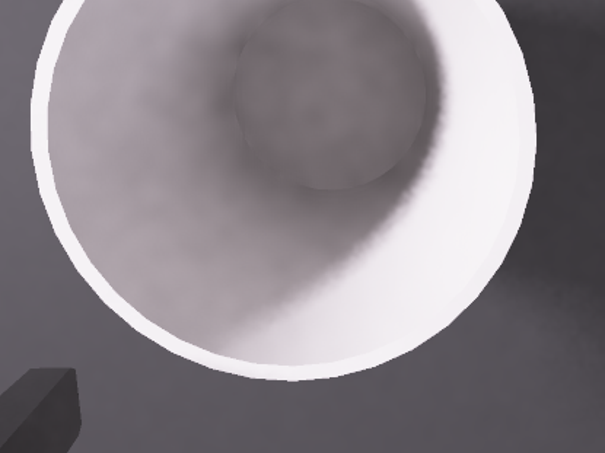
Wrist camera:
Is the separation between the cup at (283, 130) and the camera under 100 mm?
no

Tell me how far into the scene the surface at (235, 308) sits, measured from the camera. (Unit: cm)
about 16.7 cm

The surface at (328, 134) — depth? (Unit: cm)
about 23.2 cm

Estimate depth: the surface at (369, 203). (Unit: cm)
about 21.8 cm

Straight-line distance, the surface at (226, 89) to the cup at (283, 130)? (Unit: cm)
about 2.1 cm

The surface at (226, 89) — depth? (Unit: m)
about 0.227 m

